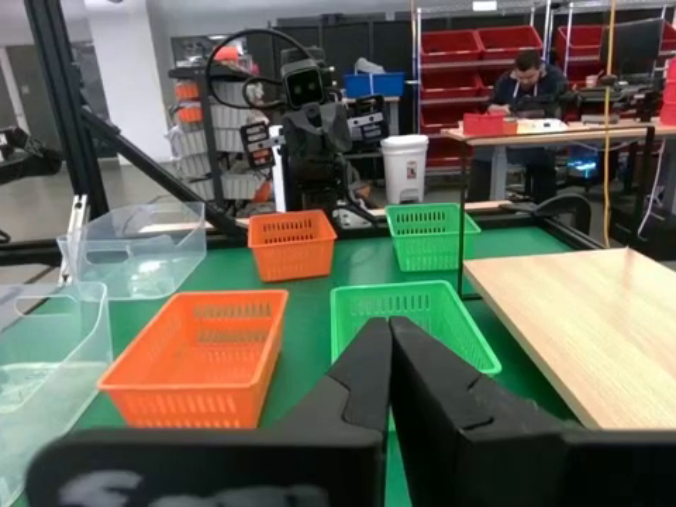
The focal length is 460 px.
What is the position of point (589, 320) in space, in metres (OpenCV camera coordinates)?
(0.201, 0.053, 0.362)

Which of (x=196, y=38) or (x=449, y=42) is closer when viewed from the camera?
(x=449, y=42)

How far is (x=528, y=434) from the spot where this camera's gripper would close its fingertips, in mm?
67

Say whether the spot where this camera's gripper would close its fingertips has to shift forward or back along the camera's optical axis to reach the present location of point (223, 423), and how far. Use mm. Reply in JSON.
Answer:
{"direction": "forward", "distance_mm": 203}

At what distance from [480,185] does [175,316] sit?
114.66 inches

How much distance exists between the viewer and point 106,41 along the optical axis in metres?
4.37

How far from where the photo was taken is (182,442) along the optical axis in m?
0.04

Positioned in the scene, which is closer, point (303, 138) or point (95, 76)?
point (303, 138)

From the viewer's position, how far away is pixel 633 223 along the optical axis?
2592 mm

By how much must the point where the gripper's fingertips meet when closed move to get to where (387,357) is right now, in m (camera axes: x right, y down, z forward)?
(-0.002, -0.001, -0.027)

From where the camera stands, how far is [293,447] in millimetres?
35

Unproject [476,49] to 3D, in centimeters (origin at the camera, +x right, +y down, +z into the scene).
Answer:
(110.1, -161.4, 360.9)

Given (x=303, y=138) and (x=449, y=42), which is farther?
(x=449, y=42)

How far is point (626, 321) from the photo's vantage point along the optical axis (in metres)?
0.35

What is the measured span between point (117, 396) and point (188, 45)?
4.90m

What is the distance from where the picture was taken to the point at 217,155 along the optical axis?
104.80 inches

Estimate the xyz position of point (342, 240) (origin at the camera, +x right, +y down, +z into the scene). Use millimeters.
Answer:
(8, -22, 749)

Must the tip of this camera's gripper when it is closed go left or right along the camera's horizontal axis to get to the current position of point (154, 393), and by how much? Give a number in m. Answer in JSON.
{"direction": "left", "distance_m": 0.133}

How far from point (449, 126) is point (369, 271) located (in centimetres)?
337.3

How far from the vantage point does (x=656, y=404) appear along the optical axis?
0.868 feet

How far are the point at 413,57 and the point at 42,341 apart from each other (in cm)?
376.5

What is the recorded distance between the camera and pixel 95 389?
1.269ft

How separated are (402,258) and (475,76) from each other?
3.51 meters

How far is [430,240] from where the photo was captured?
596 millimetres

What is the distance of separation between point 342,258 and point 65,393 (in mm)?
402

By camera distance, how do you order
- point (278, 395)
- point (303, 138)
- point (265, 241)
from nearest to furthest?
point (278, 395) → point (303, 138) → point (265, 241)

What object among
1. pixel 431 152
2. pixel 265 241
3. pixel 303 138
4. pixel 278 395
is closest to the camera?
pixel 278 395
